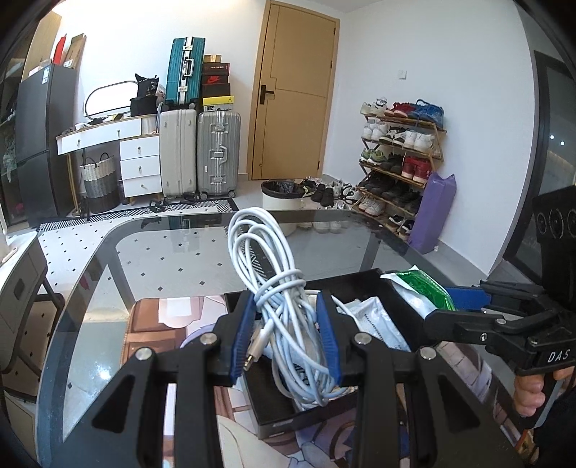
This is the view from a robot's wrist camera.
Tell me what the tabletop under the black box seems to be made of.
The tabletop seems to be made of glass.
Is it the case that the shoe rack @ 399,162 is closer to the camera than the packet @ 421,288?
No.
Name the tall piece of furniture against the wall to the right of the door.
It is a shoe rack filled with shoes.
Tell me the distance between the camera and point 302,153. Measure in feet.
8.0
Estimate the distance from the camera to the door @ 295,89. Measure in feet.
6.6
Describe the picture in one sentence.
A gripper with dark fingers and blue tips holds a bundled white cable over a black box on a glass-topped table, in a room with suitcases, a door and a shoe rack.
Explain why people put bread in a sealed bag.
A sealed bag keeps bread from drying out and going stale quickly.
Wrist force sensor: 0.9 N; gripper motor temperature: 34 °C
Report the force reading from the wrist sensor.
The wrist force sensor reads 0.9 N.
